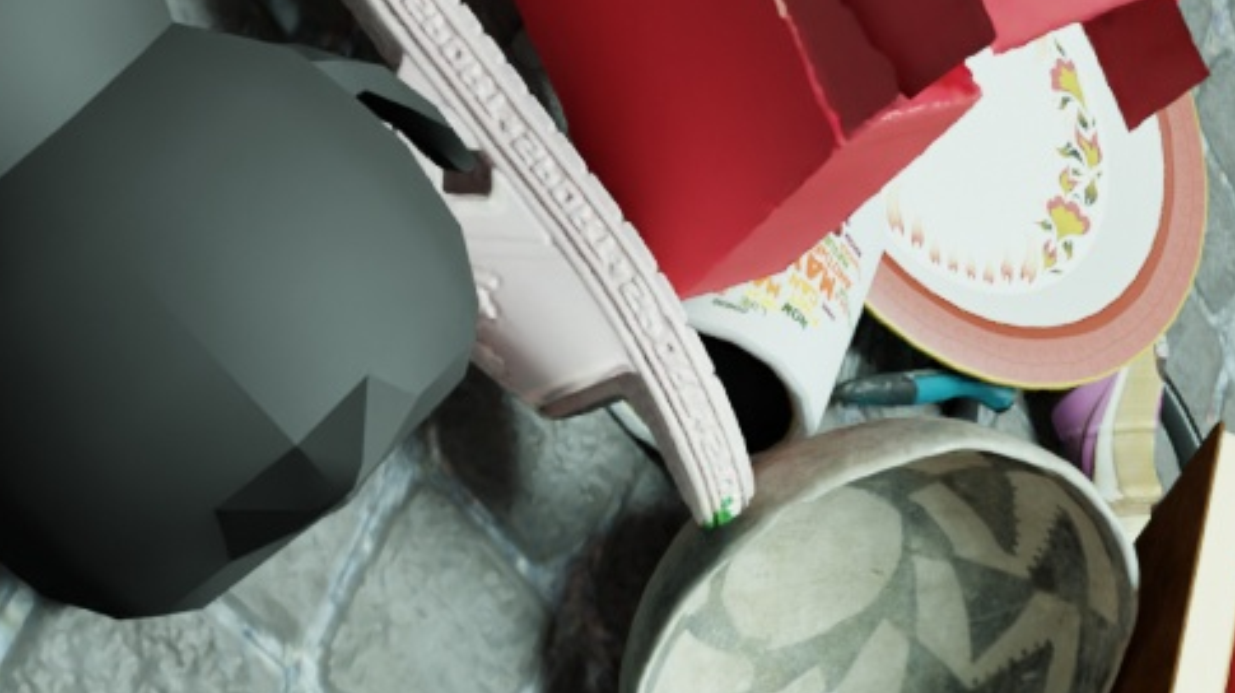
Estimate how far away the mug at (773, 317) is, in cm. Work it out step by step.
Edge pixels: (688, 319), (887, 211)
True size ≈ 7.6 cm
Size in pixels = sqrt((887 - 688)^2 + (319 - 211)^2) = 226 px
Focal length ≈ 2340 px
Depth = focal length * true size / size in pixels = 2340 * 7.6 / 226 = 78.7 cm
